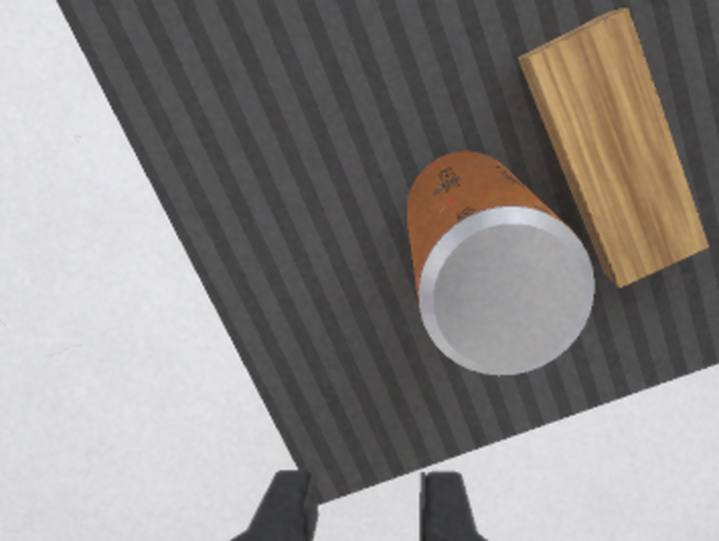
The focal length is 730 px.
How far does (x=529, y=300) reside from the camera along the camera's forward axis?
0.21m

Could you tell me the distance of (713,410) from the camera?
1.196ft

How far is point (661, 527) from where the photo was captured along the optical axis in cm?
38.6

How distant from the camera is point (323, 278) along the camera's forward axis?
0.35m

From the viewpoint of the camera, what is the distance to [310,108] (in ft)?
1.08

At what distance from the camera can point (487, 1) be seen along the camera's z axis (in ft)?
1.03

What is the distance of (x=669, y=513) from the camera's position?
0.38 meters

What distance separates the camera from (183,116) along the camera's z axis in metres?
0.33

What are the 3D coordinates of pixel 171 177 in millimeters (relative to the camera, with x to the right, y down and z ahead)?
(-83, -41, 341)

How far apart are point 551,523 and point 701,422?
0.323 feet

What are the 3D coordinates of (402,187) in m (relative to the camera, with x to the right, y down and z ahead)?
(0.021, -0.038, 0.338)
